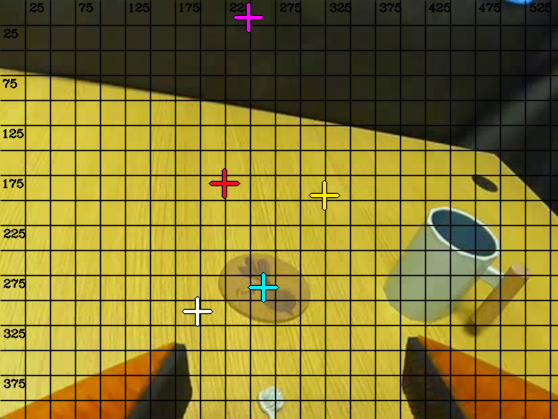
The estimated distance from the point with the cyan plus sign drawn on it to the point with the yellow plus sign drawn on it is 0.192m.
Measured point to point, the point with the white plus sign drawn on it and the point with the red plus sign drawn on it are 0.199m apart.
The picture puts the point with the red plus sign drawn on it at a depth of 0.481m.
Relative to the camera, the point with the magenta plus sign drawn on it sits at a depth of 0.562m.
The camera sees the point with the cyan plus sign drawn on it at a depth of 0.362m.
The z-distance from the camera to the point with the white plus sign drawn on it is 0.323m.
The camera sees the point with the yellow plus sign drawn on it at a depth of 0.516m.
